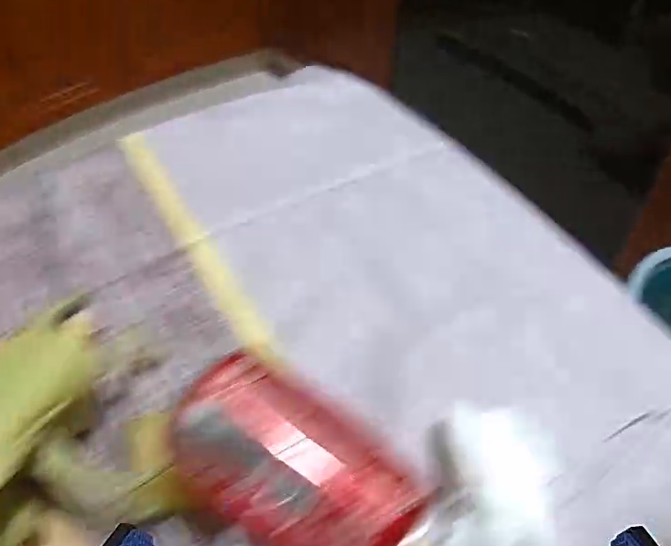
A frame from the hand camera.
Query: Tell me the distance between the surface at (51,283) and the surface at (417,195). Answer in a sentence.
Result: The distance separating the surface at (51,283) and the surface at (417,195) is roughly 24.3 cm.
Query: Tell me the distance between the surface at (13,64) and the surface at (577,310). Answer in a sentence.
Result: The distance separating the surface at (13,64) and the surface at (577,310) is roughly 129.4 cm.
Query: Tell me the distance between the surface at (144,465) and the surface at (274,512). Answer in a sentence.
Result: The distance separating the surface at (144,465) and the surface at (274,512) is roughly 7.6 cm.
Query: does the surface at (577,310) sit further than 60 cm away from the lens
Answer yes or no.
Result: no
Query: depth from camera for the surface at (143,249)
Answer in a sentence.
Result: The camera is separated from the surface at (143,249) by 33.7 cm.
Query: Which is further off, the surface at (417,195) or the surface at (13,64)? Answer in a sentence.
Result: Of the two, the surface at (417,195) and the surface at (13,64), the farther is the surface at (13,64).
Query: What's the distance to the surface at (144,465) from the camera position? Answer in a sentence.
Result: The surface at (144,465) has a depth from the camera of 21.9 cm.
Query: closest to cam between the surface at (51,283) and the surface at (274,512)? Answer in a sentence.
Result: Of the two, the surface at (51,283) and the surface at (274,512), the one nearest the camera is the surface at (274,512).
